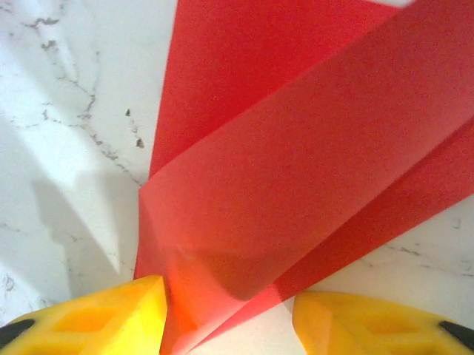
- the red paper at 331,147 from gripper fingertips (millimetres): 56
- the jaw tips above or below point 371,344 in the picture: above
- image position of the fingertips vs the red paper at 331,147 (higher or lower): lower
